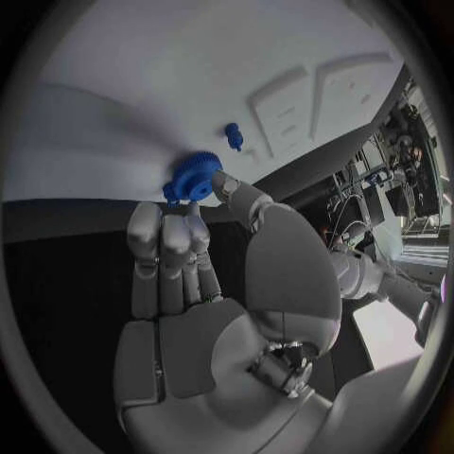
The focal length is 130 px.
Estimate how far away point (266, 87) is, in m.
0.072
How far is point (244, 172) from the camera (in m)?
0.198
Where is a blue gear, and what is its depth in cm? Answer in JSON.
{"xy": [191, 180], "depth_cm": 12.9}
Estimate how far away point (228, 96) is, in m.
0.075
